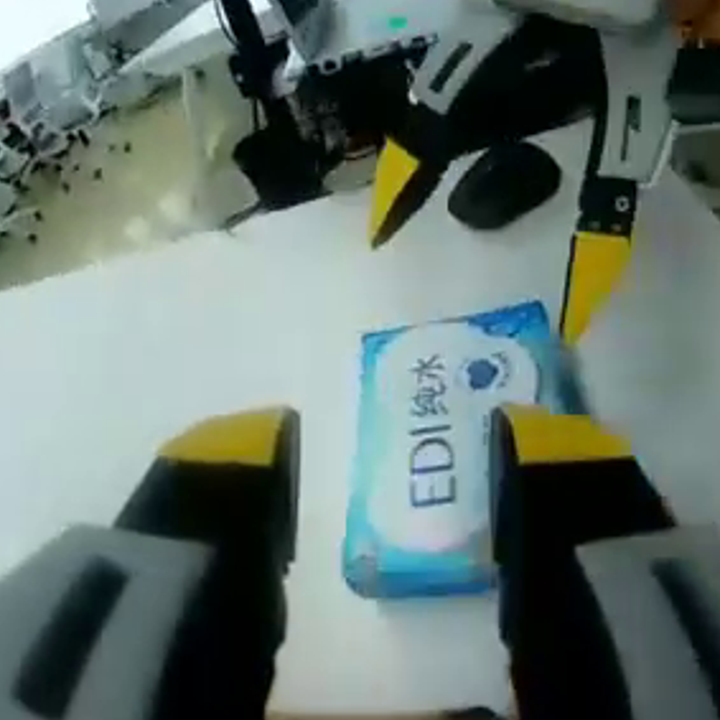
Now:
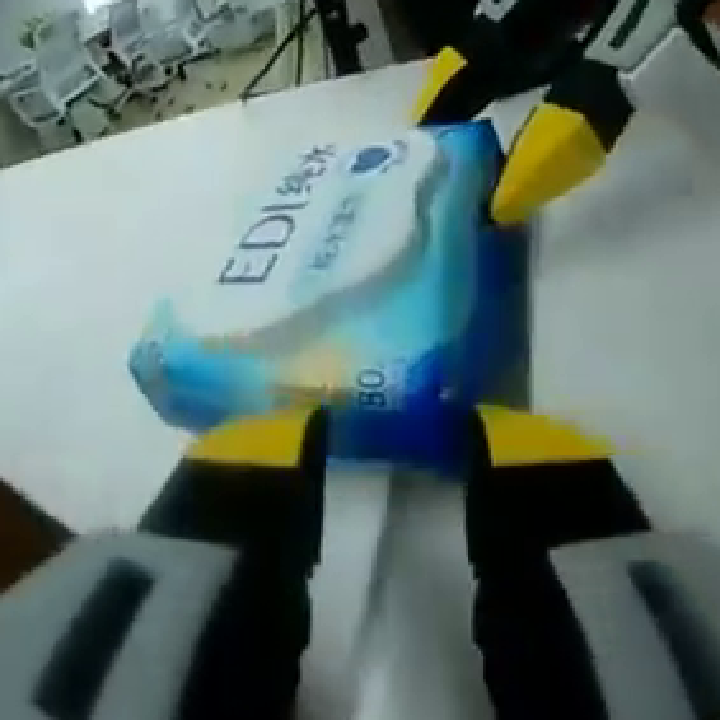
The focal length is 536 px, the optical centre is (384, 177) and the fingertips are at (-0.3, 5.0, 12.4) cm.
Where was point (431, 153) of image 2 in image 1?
[529, 362]
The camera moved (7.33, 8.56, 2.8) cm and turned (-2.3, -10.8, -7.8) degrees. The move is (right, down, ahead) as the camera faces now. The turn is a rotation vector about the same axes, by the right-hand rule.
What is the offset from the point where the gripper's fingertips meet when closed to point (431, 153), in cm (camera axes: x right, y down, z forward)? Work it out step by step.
In image 1: (529, 362)
Lens distortion: large, but it has little effect on this depth
Corrected for the turn = (529, 362) rotated by (2.3, 10.8, 7.8) degrees = (614, 376)
Parallax in y = 376 - 153 = 223 px
Pixels from centre = 376 - 177 = 199 px
Depth = (focal length · move down - pixels from centre · move ahead) / parallax = (536 · 8.56 - 199 · 2.8) / 223 = (4588.16 - 557.2) / 223 = 4030.96 / 223 = 18.1 cm
Right of the camera = (x - centre x) · depth / focal length = (431 - 384) · 18.1 / 536 = 1.6 cm
Down from the camera = (y - centre y) · depth / focal length = (153 - 177) · 18.1 / 536 = -0.8 cm
From the fingertips = (right, down, depth) - fingertips = (1.6, -0.8, 18.1) - (-0.3, 5.0, 12.4) = (1.9, -5.8, 5.7) cm
Between the fingers? no
